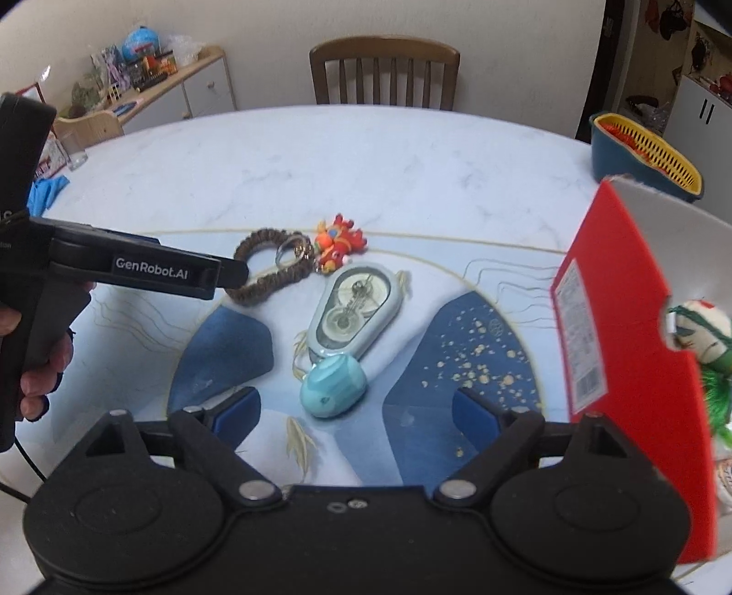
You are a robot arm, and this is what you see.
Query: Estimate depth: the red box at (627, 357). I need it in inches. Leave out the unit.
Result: 5.2
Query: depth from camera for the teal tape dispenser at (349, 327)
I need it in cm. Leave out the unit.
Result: 21.7
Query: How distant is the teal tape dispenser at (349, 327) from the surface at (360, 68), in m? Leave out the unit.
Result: 1.033
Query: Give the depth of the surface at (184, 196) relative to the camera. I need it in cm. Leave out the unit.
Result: 34.5
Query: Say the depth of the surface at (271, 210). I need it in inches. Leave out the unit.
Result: 12.3
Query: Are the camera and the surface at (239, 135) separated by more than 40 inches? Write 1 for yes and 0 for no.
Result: 0
